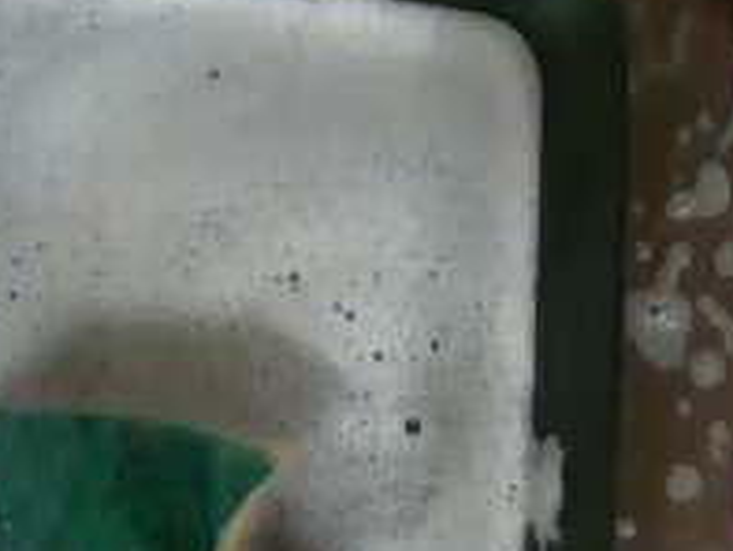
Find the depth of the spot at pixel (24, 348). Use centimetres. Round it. about 27 cm
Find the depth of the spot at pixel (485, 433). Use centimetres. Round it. about 28 cm
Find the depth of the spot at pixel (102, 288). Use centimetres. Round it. about 27 cm
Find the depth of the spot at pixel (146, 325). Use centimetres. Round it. about 27 cm
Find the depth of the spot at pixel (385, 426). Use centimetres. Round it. about 28 cm
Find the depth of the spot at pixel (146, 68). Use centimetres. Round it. about 28 cm
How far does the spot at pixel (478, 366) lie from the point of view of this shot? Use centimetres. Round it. about 29 cm
